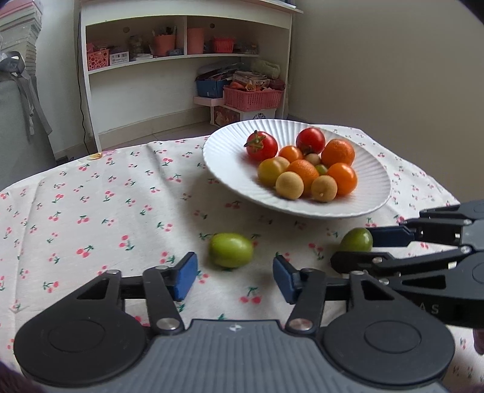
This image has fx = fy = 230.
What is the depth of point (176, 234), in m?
0.187
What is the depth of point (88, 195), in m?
0.222
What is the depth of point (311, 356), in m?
0.046
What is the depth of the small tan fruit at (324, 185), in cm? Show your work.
Physical span ≈ 2.5 cm
Opposite edges: (324, 175), (324, 202)
Span in the image = 202 - 175 = 27 px
Distance from the camera = focal length × physical span / span in the image = 230 × 2.5 / 27 = 21.3 cm
